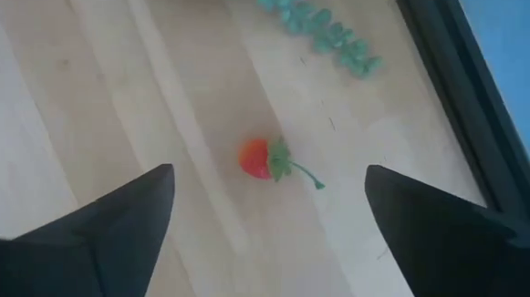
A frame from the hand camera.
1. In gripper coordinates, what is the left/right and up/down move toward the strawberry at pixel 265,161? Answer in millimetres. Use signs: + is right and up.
[8, -26]
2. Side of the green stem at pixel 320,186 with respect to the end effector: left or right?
right
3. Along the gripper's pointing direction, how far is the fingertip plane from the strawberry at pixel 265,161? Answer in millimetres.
75
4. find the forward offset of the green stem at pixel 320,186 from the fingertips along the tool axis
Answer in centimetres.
7
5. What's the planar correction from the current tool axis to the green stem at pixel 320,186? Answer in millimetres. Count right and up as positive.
[42, -40]
